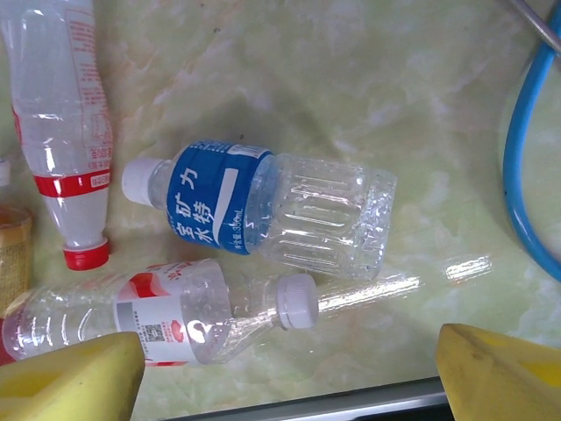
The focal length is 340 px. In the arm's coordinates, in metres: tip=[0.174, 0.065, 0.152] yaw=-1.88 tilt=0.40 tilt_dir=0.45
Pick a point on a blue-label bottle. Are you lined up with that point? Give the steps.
Blue-label bottle: at (264, 210)
Where the gripper would land: (334, 256)
Offset right in the picture: about -0.037 m
Offset up in the picture: about 0.023 m
Picture right, in the arm's axes = (cos(yaw), sin(yaw)) = (cos(-1.88), sin(-1.88)) = (-0.304, -0.953)
Picture up, in the arm's axes = (-sin(yaw), cos(yaw)) = (0.953, -0.304)
Move = offset right * picture right + offset up * picture up = -0.037 * (-0.304, -0.953) + 0.023 * (0.953, -0.304) = (0.033, 0.028) m
Target = tip + move = (0.174, 0.065) + (0.033, 0.028) = (0.207, 0.093) m
Length of the move = sqrt(0.033^2 + 0.028^2) = 0.043 m
Lined up (within 0.02 m)? 0.043 >= 0.02, so no
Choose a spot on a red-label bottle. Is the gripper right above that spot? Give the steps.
Red-label bottle: at (174, 311)
Where the gripper would land: (334, 256)
Offset right in the picture: about -0.092 m
Offset up in the picture: about -0.036 m
Picture right, in the arm's axes = (cos(yaw), sin(yaw)) = (cos(-1.88), sin(-1.88)) = (-0.304, -0.953)
Picture up, in the arm's axes = (-sin(yaw), cos(yaw)) = (0.953, -0.304)
Move = offset right * picture right + offset up * picture up = -0.092 * (-0.304, -0.953) + (-0.036) * (0.953, -0.304) = (-0.006, 0.099) m
Target = tip + move = (0.174, 0.065) + (-0.006, 0.099) = (0.168, 0.164) m
Length of the move = sqrt((-0.006)^2 + 0.099^2) = 0.099 m
Lined up (within 0.02 m)? 0.099 >= 0.02, so no
